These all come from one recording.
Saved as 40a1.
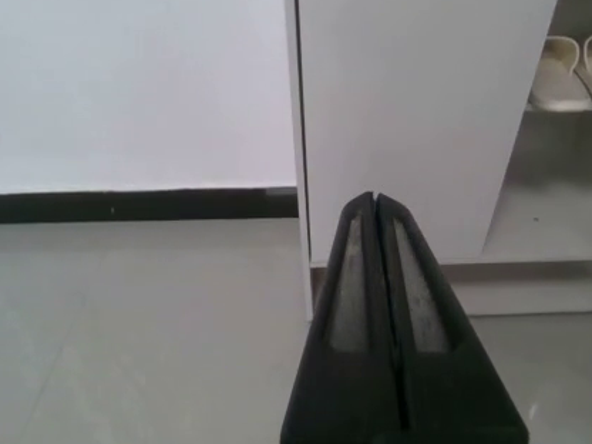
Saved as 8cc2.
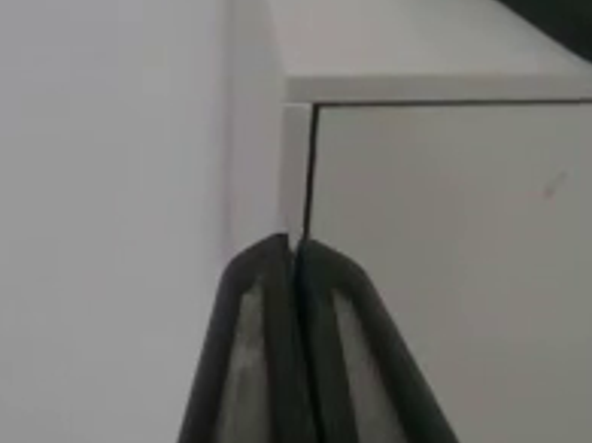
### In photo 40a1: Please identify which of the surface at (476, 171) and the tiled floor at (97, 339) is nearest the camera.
The closer one is the surface at (476, 171).

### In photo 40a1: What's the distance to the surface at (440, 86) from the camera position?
It's 46.1 centimetres away.

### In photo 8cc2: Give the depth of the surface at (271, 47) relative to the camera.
The surface at (271, 47) sits about 33.1 centimetres away.

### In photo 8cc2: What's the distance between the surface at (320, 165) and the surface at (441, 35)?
6.0 centimetres or so.

